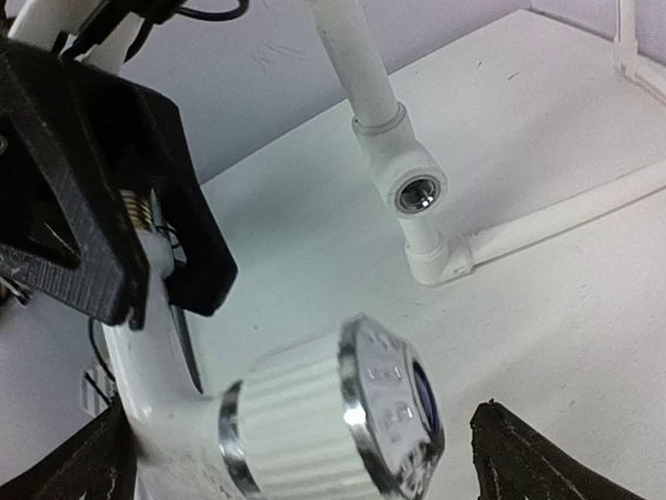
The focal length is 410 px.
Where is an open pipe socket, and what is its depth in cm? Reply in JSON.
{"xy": [418, 193], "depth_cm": 22.5}
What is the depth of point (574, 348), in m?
0.255
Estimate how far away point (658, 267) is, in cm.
25.4
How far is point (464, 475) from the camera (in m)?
0.233
